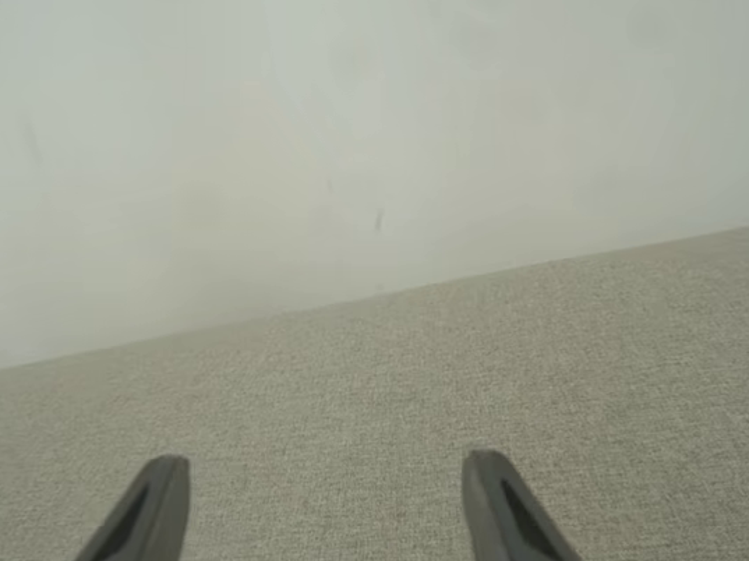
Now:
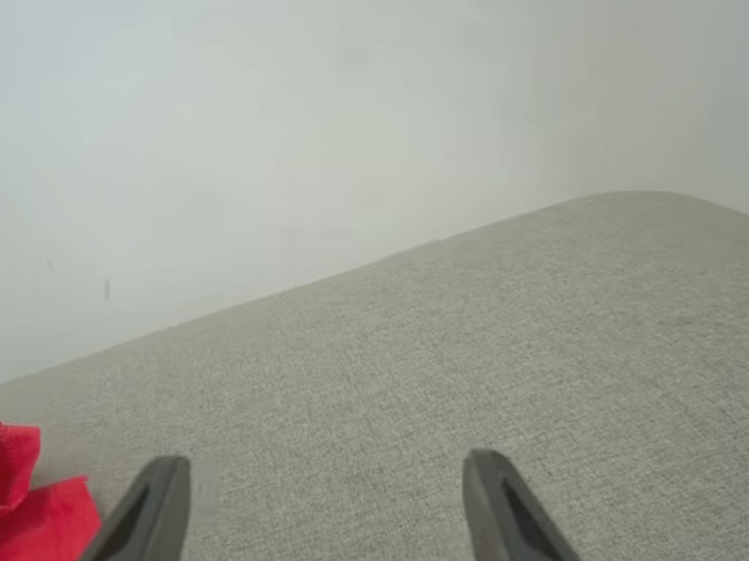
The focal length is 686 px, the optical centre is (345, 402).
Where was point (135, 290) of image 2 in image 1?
[415, 232]
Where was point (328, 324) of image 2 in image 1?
[719, 311]
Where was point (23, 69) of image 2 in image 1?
out of view
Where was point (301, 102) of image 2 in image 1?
[662, 18]
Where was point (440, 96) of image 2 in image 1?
out of view
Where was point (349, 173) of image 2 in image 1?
[701, 113]
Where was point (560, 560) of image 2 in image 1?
on the gripper
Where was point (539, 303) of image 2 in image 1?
out of view
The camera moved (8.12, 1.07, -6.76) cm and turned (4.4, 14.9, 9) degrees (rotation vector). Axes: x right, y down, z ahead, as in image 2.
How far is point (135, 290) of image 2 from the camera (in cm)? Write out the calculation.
In image 1: (415, 232)
Lens distortion: small
Without the rotation = (415, 232) rotated by (-4.4, -14.9, -9) degrees = (213, 291)
Disparity in x = 213 - 135 = 78 px
Pixels from centre = 213 - 345 = -132 px
Depth = (focal length * move right - pixels from centre * move ahead) / disparity = (686 * 8.12 - (-132) * (-6.76)) / 78 = (5570.32 - 892.32) / 78 = 4678 / 78 = 60.0 cm
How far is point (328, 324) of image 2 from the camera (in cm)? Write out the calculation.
In image 1: (719, 311)
Lens distortion: small
Without the rotation = (719, 311) rotated by (-4.4, -14.9, -9) degrees = (498, 332)
Disparity in x = 498 - 328 = 170 px
Pixels from centre = 498 - 345 = 153 px
Depth = (focal length * move right - pixels from centre * move ahead) / disparity = (686 * 8.12 - 153 * (-6.76)) / 170 = (5570.32 - (-1034.28)) / 170 = 6604.6 / 170 = 38.9 cm
